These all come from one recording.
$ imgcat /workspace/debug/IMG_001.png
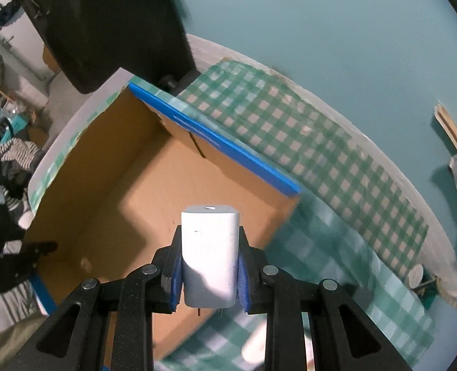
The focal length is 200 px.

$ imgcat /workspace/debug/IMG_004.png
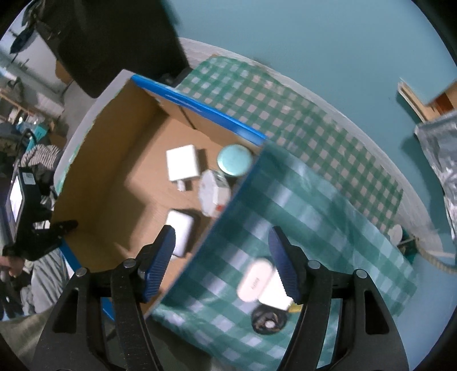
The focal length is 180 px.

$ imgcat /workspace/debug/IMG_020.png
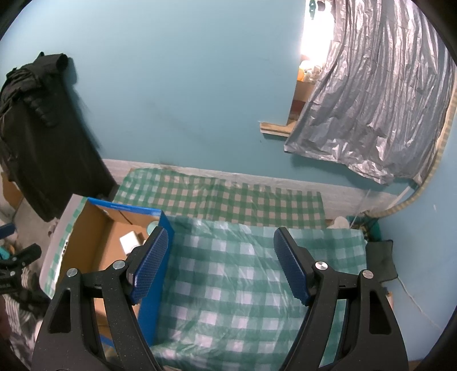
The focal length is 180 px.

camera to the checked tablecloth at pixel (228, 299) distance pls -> 32.5cm
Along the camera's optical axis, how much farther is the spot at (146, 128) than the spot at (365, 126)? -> 29.3cm
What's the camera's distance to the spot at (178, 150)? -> 85.9cm
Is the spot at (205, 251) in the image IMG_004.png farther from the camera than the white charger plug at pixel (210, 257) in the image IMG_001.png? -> yes
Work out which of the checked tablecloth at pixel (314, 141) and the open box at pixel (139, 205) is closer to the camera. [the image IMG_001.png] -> the open box
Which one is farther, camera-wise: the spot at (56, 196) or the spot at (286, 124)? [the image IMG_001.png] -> the spot at (286, 124)
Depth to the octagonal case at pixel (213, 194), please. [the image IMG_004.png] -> 21.4cm
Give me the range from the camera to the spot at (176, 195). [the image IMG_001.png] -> 27.1cm
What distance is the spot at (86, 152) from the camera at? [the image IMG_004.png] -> 21.3cm
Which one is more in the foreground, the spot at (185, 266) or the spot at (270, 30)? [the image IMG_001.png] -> the spot at (185, 266)
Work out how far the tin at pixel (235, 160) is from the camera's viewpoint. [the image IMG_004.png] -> 21.3cm
